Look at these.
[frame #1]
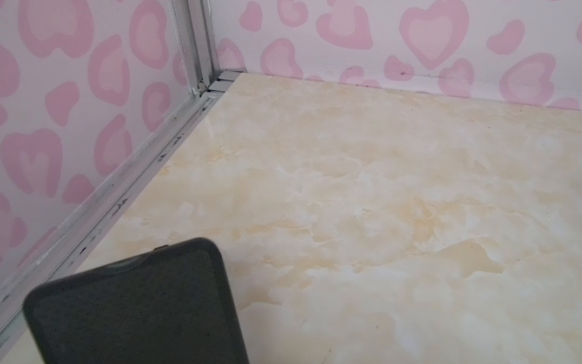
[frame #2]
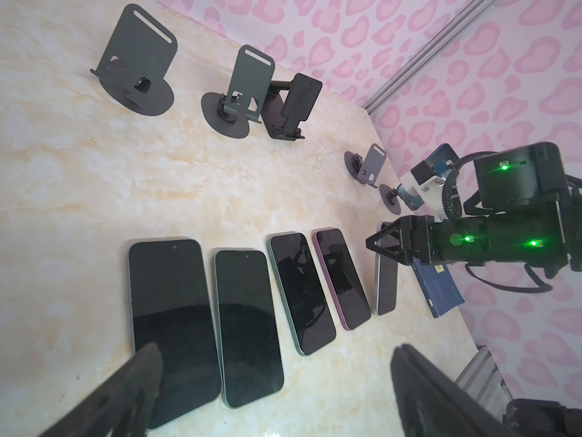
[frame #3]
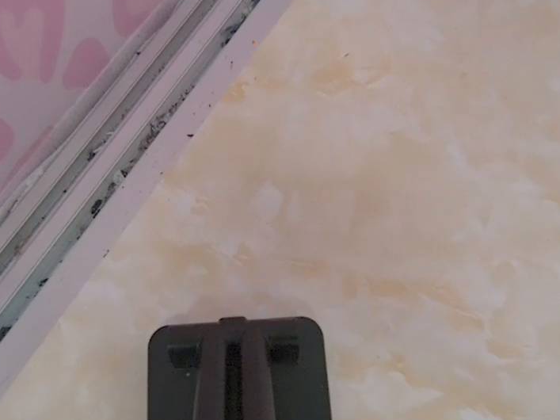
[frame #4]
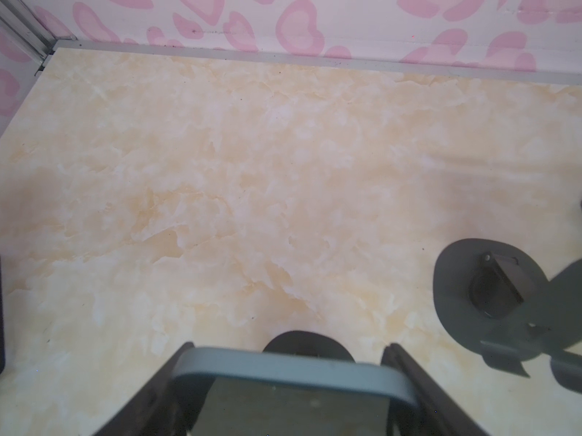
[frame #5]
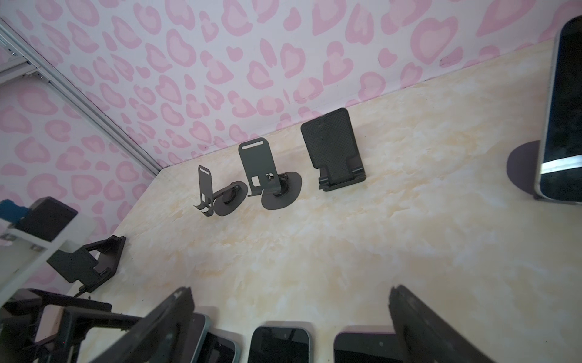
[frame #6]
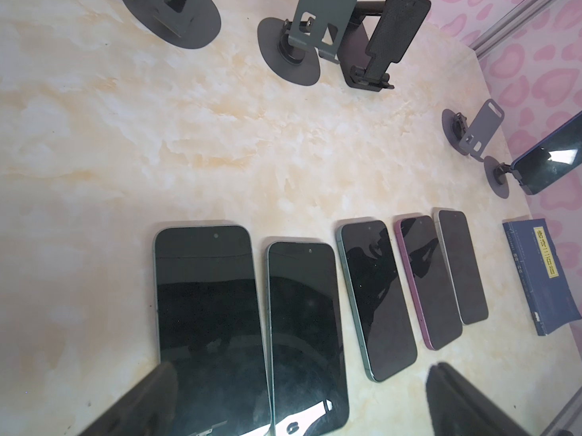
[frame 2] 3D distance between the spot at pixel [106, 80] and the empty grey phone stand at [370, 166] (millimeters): 493
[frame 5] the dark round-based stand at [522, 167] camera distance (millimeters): 226
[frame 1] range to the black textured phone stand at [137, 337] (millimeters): 139
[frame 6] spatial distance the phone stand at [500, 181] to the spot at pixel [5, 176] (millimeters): 673
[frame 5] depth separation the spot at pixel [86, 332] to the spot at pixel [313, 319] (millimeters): 66
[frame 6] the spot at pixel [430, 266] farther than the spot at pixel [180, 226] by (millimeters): 118
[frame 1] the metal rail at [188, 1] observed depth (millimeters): 447
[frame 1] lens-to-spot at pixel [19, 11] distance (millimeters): 289
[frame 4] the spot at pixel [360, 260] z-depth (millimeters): 207
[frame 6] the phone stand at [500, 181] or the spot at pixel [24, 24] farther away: phone stand at [500, 181]
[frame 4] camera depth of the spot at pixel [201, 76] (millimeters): 294
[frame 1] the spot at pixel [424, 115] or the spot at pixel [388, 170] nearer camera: spot at pixel [388, 170]
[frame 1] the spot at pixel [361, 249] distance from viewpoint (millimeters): 259
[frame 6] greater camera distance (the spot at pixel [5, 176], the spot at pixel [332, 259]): spot at pixel [332, 259]
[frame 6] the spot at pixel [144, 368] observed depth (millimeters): 174
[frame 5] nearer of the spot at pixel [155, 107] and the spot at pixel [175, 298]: spot at pixel [175, 298]
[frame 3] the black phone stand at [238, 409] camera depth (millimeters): 160
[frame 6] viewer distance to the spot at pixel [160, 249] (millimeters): 192
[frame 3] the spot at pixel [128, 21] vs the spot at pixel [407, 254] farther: spot at pixel [128, 21]
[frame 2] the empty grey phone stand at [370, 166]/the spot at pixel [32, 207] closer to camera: spot at pixel [32, 207]
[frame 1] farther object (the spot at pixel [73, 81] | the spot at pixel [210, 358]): spot at pixel [73, 81]
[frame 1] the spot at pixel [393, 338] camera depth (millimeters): 211
